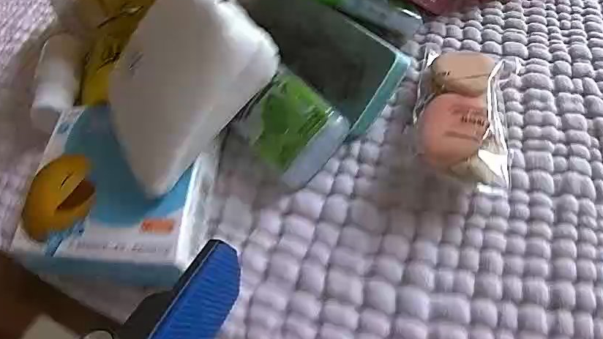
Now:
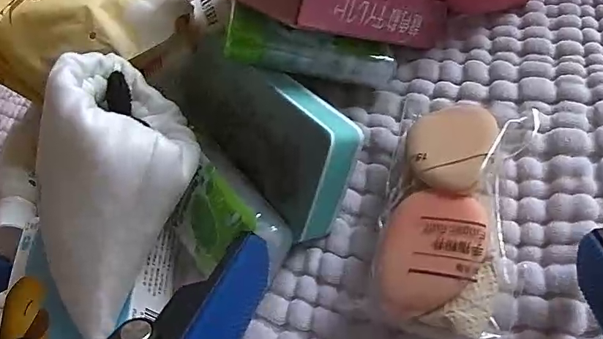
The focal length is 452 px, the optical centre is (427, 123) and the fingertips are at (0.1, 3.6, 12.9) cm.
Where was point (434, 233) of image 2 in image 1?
[461, 113]
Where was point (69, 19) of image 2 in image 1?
out of view
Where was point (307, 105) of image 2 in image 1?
[371, 35]
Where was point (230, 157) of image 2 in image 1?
[295, 71]
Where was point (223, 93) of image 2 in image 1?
[296, 22]
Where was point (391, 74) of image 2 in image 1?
[417, 28]
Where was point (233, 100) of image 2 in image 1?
[306, 27]
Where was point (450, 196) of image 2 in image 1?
[468, 96]
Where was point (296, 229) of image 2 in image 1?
[350, 123]
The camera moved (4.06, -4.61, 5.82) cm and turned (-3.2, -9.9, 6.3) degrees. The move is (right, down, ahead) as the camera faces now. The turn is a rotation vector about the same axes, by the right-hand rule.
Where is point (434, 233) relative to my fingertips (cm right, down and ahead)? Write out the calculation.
Match in image 1: (461, 113)
Lens distortion: small
With the camera's turn undone = (461, 113) rotated by (3.2, 9.9, -6.3) degrees = (539, 79)
Shift in y = 79 - 233 = -154 px
Pixels from centre = 79 - 123 = -44 px
Depth = (focal length · move down - pixels from centre · move ahead) / shift = (452 · (-4.61) - (-44) · 5.82) / (-154) = (-2083.72 - (-256.08)) / (-154) = -1827.64 / (-154) = 11.9 cm
Right of the camera = (x - centre x) · depth / focal length = (434 - 427) · 11.9 / 452 = 0.2 cm
Down from the camera = (y - centre y) · depth / focal length = (233 - 123) · 11.9 / 452 = 2.9 cm
Offset = (right, down, depth) - fingertips = (0.2, 2.9, 11.9) - (0.1, 3.6, 12.9) = (0.1, -0.7, -1.0) cm
Between the fingers? yes
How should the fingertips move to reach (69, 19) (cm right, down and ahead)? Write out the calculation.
Match in image 1: out of view, so can't triangulate
Estimated depth ≈ 13.9 cm
Right of the camera ≈ -14.7 cm
Down from the camera ≈ -4.3 cm
Offset = (right, down, depth) - fingertips = (-14.7, -4.3, 13.9) - (0.1, 3.6, 12.9) = (-14.8, -7.9, 1.0) cm
Between the fingers? no
